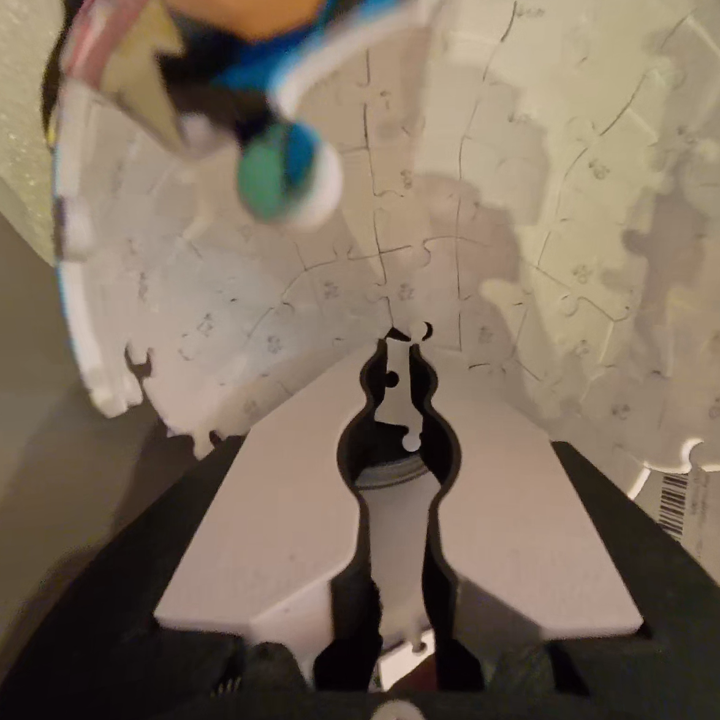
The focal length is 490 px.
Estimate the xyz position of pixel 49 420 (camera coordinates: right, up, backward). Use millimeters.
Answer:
(-84, -17, -141)

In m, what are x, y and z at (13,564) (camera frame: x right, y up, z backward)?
(-0.093, -0.056, -0.138)

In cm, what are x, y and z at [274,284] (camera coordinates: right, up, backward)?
(-2.0, 1.8, -12.8)

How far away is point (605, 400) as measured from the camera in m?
0.124

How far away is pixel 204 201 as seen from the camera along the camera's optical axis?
0.331ft

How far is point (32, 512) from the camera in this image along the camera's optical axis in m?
0.139

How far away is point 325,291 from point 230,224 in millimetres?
37

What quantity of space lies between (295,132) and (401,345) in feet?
0.420

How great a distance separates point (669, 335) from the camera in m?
0.108

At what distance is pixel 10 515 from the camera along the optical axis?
0.454ft

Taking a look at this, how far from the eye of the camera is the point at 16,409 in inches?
5.48

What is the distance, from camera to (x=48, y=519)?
0.140 meters

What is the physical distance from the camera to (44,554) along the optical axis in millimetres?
140

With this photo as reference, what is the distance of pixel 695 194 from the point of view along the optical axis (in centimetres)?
9.6
